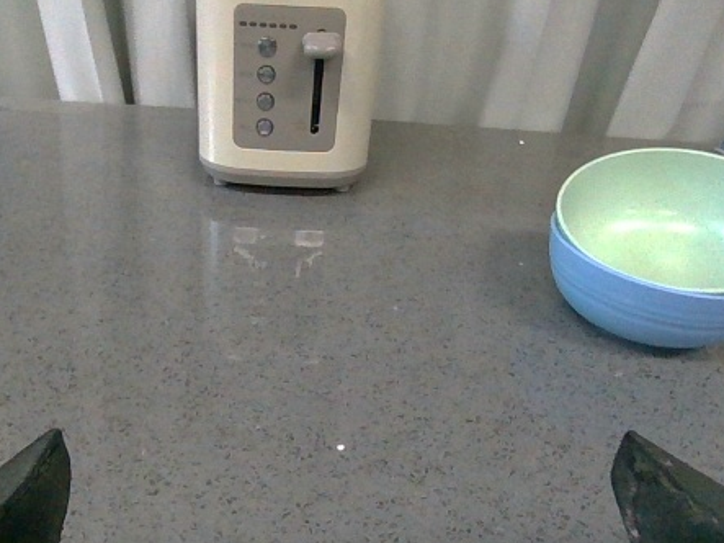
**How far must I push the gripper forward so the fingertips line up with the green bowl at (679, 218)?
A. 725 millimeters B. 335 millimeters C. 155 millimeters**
B

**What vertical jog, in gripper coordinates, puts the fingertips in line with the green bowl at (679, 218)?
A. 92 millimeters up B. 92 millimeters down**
B

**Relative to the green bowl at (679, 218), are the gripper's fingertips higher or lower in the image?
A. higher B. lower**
B

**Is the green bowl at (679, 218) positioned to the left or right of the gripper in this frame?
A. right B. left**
A

